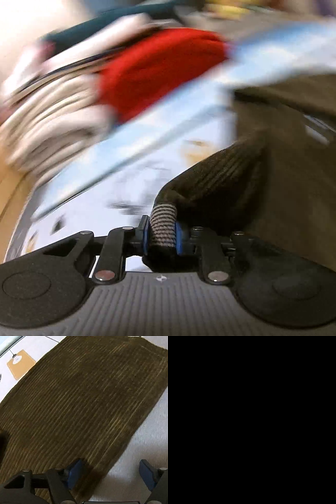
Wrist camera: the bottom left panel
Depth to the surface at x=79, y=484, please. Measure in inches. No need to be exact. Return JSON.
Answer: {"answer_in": 6}
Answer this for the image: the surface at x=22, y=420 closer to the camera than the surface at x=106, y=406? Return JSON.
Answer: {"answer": false}
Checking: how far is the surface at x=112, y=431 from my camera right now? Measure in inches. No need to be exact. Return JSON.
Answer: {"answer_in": 6}
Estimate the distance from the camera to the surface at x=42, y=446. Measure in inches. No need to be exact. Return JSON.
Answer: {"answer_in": 7}
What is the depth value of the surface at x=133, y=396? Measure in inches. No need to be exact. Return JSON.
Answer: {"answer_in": 7}
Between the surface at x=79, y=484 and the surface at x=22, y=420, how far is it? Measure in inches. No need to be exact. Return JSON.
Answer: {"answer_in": 5}
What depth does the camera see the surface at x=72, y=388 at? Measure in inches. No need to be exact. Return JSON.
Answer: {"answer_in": 8}
